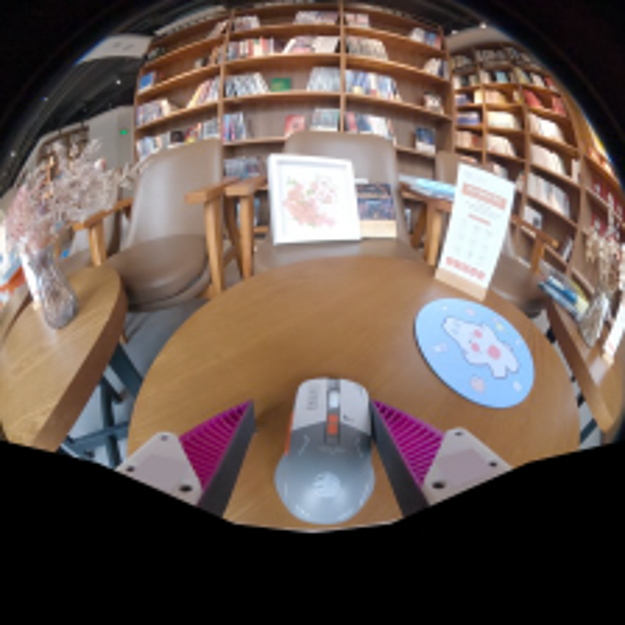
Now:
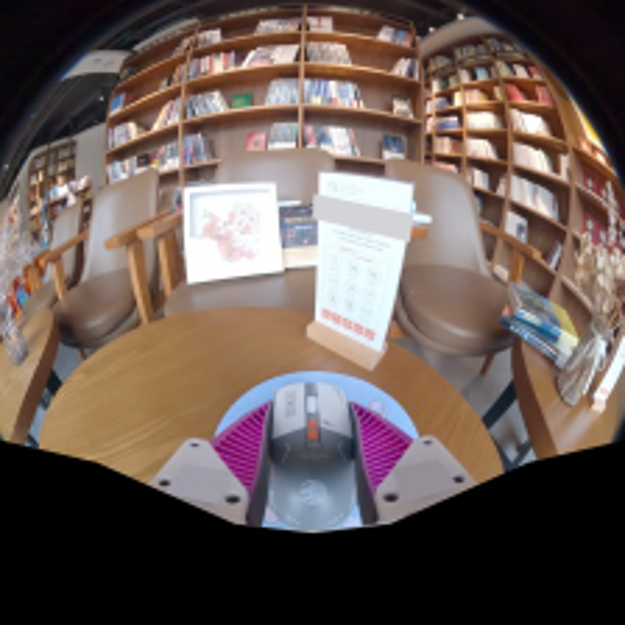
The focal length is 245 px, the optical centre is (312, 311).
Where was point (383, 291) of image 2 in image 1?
[494, 245]
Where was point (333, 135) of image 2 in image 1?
[372, 123]
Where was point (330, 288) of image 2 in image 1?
[456, 241]
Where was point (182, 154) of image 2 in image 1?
[221, 132]
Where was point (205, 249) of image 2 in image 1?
[290, 213]
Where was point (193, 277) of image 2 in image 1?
[281, 238]
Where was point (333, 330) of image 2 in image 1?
[453, 273]
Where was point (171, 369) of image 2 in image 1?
[340, 297]
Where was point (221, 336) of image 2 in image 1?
[368, 274]
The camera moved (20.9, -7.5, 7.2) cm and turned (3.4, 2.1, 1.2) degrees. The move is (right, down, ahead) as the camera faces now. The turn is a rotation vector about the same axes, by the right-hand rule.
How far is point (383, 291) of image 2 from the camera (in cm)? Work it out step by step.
Match in image 1: (494, 245)
Lens distortion: too large to triangulate
Depth ≈ 25.1 cm
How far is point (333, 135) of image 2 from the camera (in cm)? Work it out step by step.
Match in image 1: (372, 123)
Lens distortion: too large to triangulate
Depth ≈ 131.7 cm
